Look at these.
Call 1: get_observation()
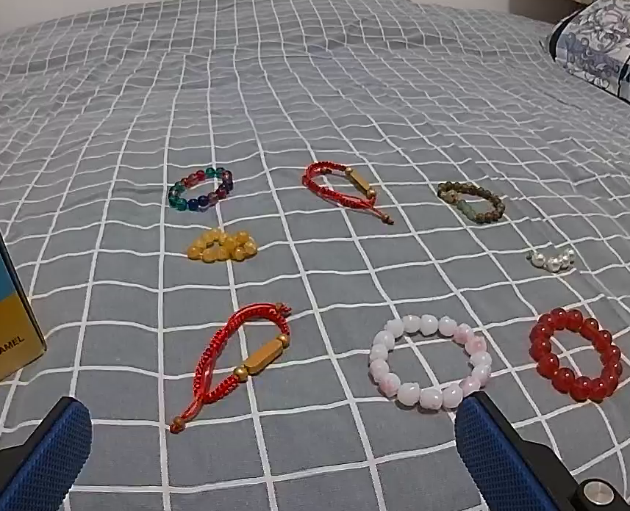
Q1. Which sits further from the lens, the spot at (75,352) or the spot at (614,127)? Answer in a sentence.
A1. Between the spot at (614,127) and the spot at (75,352), the greater distance from the camera belongs to the spot at (614,127).

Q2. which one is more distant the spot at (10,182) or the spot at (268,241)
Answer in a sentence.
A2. Comparing how far the spot at (10,182) and the spot at (268,241) are from the camera, the farther is the spot at (10,182).

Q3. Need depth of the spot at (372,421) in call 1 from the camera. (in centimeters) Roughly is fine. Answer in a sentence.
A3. The camera sees the spot at (372,421) in call 1 at a depth of 22 cm.

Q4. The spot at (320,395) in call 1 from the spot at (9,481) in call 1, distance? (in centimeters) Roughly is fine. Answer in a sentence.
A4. The spot at (320,395) in call 1 and the spot at (9,481) in call 1 sit about 18 cm from each other.

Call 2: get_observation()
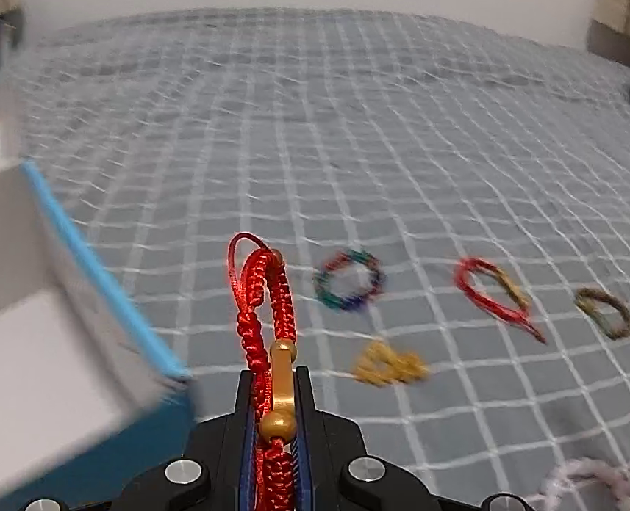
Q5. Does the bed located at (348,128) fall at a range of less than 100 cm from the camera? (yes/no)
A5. yes

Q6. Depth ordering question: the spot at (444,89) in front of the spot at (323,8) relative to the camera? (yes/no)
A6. yes

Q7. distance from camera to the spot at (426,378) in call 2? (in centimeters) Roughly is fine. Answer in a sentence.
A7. The spot at (426,378) in call 2 sits 30 cm from the camera.

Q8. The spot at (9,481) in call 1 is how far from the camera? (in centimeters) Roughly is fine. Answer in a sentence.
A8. The depth at the spot at (9,481) in call 1 is 6 cm.

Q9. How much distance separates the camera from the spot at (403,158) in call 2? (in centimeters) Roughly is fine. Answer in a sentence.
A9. Measured from the camera, the spot at (403,158) in call 2 is 58 cm away.

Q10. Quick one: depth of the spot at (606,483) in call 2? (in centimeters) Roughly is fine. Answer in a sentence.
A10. Relative to the camera, the spot at (606,483) in call 2 sits at a depth of 23 cm.

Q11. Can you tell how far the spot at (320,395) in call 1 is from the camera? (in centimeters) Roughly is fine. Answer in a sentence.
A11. The camera's distance to the spot at (320,395) in call 1 comes out to 23 cm.

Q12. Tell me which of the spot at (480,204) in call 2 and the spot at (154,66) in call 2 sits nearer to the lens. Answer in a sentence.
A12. Comparing how far the spot at (480,204) in call 2 and the spot at (154,66) in call 2 are from the camera, the nearer is the spot at (480,204) in call 2.

